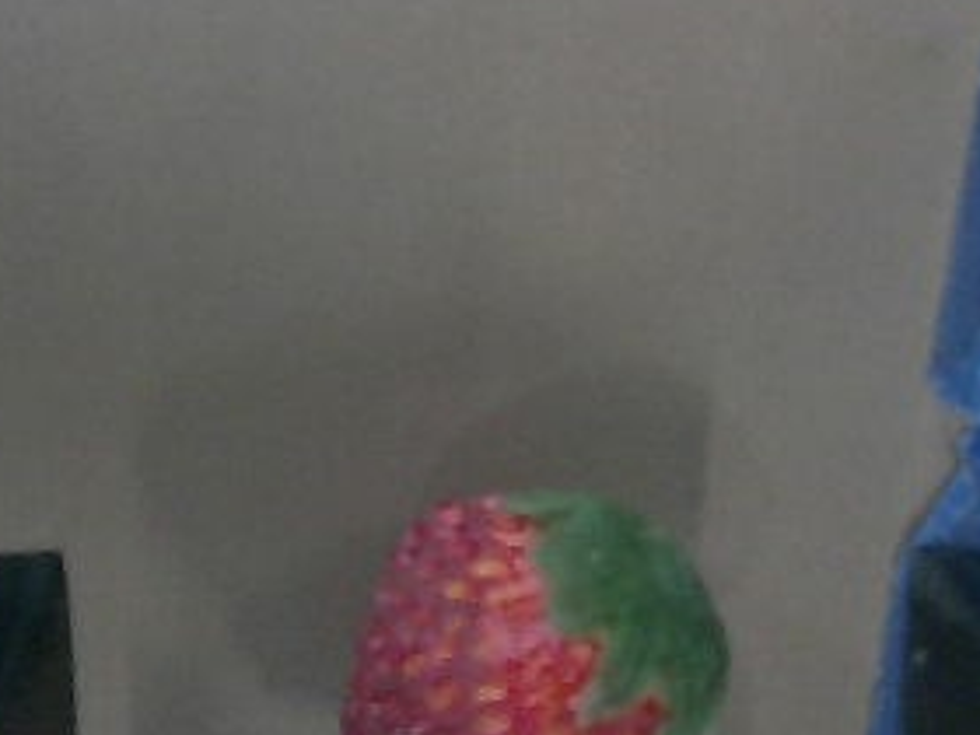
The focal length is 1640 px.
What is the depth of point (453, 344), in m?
0.16
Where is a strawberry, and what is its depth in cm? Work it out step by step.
Location: (544, 645)
Endpoints: (373, 612), (708, 723)
Apparent size = sqrt((708 - 373)^2 + (723 - 612)^2) = 353 px
Physical size: about 3.1 cm
Depth = focal length * physical size / apparent size = 1640 * 3.1 / 353 = 14.4 cm
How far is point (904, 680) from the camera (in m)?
0.15
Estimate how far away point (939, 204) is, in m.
0.15
